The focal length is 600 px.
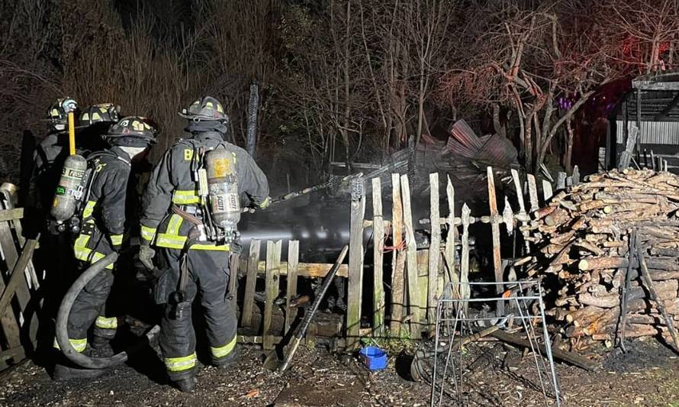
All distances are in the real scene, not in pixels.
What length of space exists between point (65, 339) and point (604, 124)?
682 inches

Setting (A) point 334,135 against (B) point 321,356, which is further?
(A) point 334,135

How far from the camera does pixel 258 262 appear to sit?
5922 millimetres

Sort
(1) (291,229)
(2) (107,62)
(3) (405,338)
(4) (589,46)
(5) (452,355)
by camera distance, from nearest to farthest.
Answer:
(5) (452,355) → (3) (405,338) → (1) (291,229) → (2) (107,62) → (4) (589,46)

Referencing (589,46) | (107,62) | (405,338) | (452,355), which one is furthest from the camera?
(589,46)

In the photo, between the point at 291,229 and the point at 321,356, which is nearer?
the point at 321,356

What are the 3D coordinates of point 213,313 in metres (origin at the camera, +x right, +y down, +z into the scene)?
(-1.07, 0.93, 5.06)

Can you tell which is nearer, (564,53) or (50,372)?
(50,372)

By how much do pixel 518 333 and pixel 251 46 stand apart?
13681mm

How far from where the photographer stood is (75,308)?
17.7 ft

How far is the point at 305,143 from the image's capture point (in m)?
18.8

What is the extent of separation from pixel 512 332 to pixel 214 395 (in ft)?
9.54

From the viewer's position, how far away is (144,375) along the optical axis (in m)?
5.39

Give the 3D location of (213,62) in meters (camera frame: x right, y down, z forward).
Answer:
(-3.67, -4.11, 17.41)

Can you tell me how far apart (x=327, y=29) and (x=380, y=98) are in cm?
248

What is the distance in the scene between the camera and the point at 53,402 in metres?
4.95

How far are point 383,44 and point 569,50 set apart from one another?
15.9 ft

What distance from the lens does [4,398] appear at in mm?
5039

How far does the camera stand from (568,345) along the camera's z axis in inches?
222

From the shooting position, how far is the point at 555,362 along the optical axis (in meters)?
5.50

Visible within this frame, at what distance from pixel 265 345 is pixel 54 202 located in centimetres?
234

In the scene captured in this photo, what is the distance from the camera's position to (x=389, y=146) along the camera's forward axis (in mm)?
16953

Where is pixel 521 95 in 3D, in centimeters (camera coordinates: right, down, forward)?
(573, -338, 1883)
